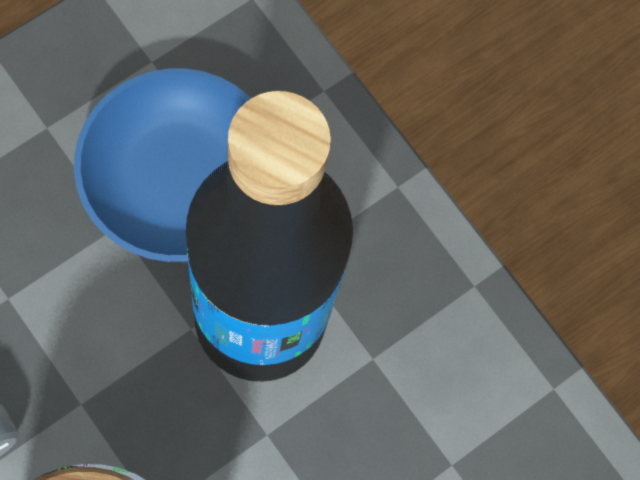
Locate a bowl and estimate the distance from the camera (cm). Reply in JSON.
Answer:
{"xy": [153, 156], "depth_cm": 63.7}

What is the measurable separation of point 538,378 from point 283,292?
0.192 m

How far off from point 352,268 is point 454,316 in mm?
52

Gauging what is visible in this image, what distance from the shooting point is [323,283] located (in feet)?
1.580

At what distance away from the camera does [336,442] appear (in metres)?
0.609

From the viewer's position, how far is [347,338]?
24.53 inches

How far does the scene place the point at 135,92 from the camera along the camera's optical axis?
633mm

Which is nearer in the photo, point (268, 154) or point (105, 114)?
point (268, 154)

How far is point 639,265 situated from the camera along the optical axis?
153.4cm

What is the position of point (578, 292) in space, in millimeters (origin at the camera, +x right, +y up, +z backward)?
(287, -58, -1520)

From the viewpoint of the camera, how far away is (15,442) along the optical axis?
587 millimetres

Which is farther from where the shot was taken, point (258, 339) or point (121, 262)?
point (121, 262)

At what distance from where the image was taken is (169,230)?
0.627 m

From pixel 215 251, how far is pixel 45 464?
0.181 metres

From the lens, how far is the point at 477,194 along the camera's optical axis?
5.068 ft

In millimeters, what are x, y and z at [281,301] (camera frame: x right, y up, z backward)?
(-13, -21, -478)

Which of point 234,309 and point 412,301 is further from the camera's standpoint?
point 412,301

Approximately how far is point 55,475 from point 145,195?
17.3 centimetres
